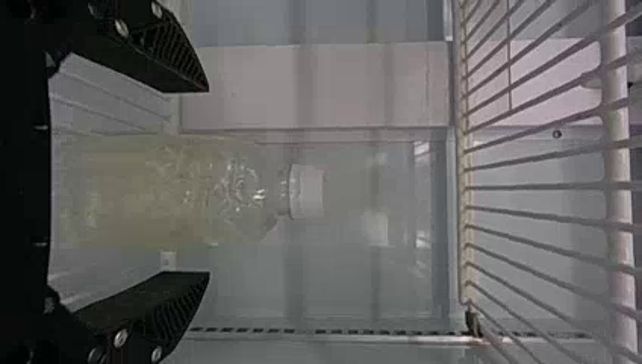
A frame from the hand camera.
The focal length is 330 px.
measured depth of the bottle at pixel (152, 188) ... 0.16 metres
